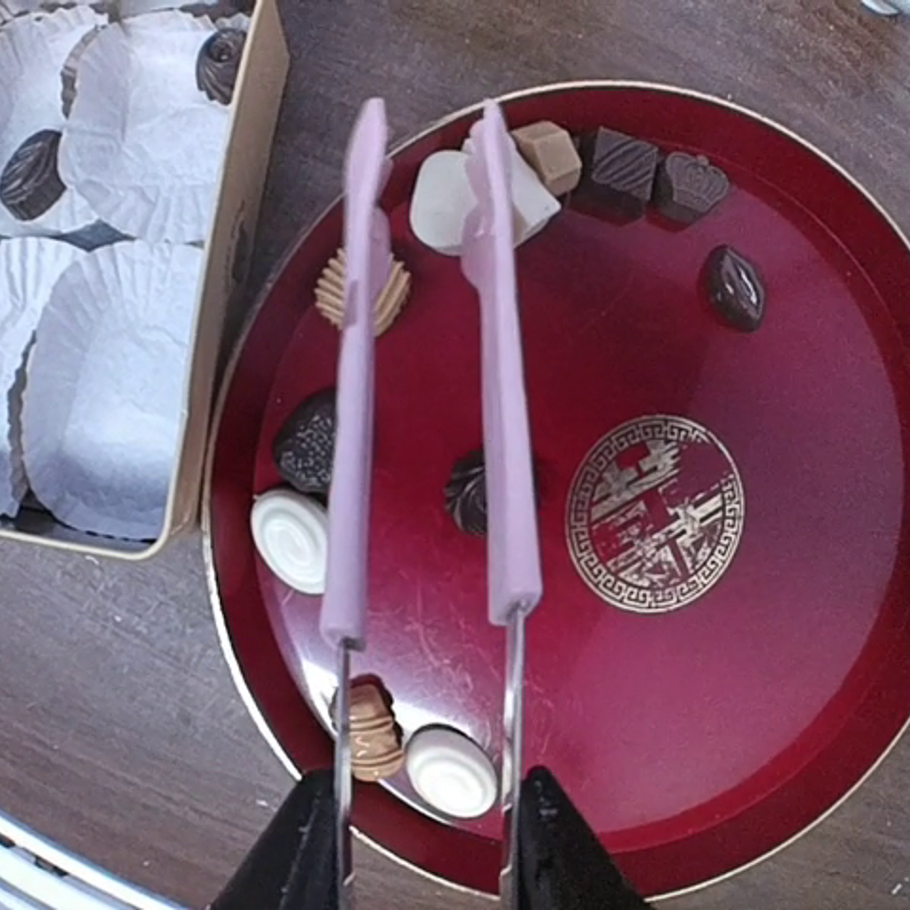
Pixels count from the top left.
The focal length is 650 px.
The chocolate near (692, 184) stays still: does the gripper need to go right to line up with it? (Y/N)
Y
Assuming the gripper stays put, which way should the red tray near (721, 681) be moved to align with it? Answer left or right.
left
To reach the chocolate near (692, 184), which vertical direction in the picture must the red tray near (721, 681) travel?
up
